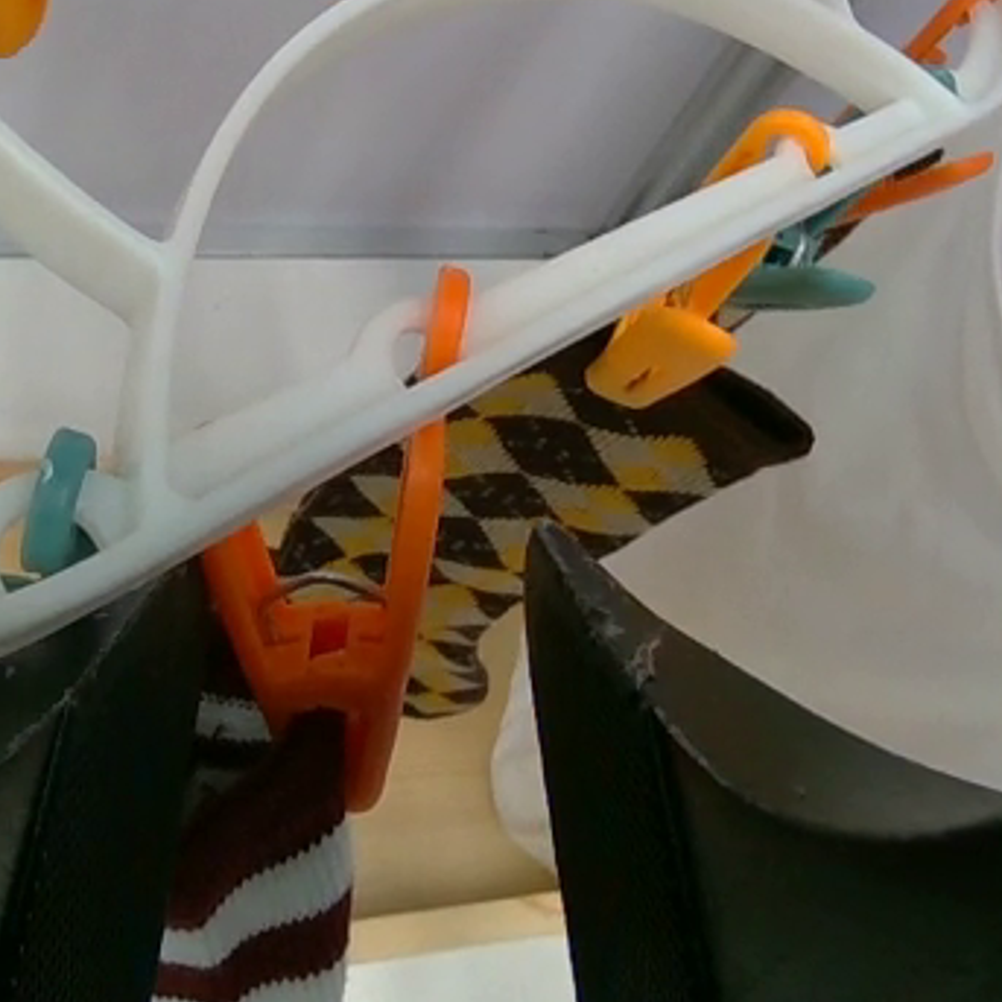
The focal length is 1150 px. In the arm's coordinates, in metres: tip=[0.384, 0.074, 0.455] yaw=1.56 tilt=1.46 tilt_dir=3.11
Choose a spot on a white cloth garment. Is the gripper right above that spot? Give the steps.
White cloth garment: pixel (971, 585)
Where the gripper would land: (362, 538)
Gap right in the picture: about 0.213 m
Gap up in the picture: about 0.069 m (as if seen from straight overhead; perspective puts the point's pixel below the landing spot)
Picture right, in the arm's axes = (cos(yaw), sin(yaw)) = (cos(1.56), sin(1.56)) = (0.011, 1.000)
Picture up, in the arm's axes = (-sin(yaw), cos(yaw)) = (-1.000, 0.011)
Move = gap right * picture right + gap up * picture up = 0.213 * (0.011, 1.000) + 0.069 * (-1.000, 0.011) = (-0.067, 0.214) m
Target = tip + move = (0.384, 0.074) + (-0.067, 0.214) = (0.317, 0.288) m
Length of the move = sqrt((-0.067)^2 + 0.214^2) = 0.224 m
Lined up (within 0.02 m)? 0.224 >= 0.02, so no
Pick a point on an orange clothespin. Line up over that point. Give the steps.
Orange clothespin: pixel (4, 1)
Where the gripper would land: (362, 538)
Gap right in the picture: about -0.062 m
Gap up in the picture: about 0.093 m
Picture right, in the arm's axes = (cos(yaw), sin(yaw)) = (cos(1.56), sin(1.56)) = (0.011, 1.000)
Picture up, in the arm's axes = (-sin(yaw), cos(yaw)) = (-1.000, 0.011)
Move = gap right * picture right + gap up * picture up = -0.062 * (0.011, 1.000) + 0.093 * (-1.000, 0.011) = (-0.094, -0.061) m
Target = tip + move = (0.384, 0.074) + (-0.094, -0.061) = (0.290, 0.013) m
Length of the move = sqrt((-0.094)^2 + (-0.061)^2) = 0.112 m
Lined up already (within 0.02 m)? 0.112 >= 0.02, so no
